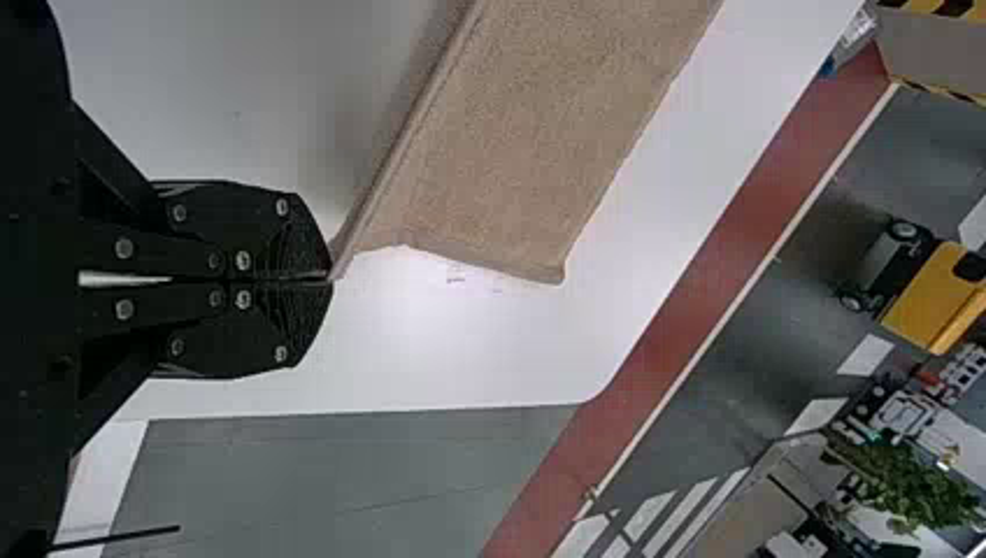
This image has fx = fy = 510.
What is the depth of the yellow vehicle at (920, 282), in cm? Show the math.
True span: about 68.8 cm
Edges: (894, 330), (942, 243)
Apparent span = sqrt((942 - 894)^2 + (330 - 243)^2) = 99 px
Distance = focal length * true span / apparent span = 510 * 68.8 / 99 = 354.4 cm
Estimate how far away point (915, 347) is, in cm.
747.5
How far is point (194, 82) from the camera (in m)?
0.242
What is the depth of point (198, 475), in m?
1.416
